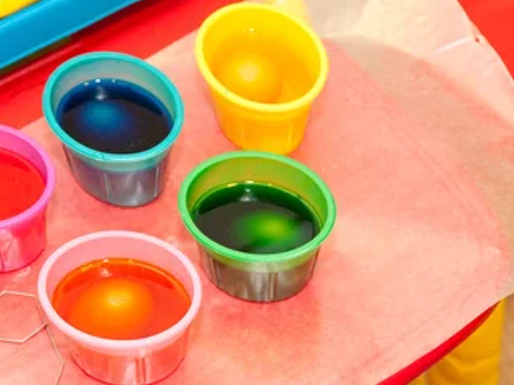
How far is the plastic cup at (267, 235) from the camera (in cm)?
71.0
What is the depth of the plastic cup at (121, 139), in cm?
73.0
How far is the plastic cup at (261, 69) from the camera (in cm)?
77.3
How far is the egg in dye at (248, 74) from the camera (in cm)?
77.1
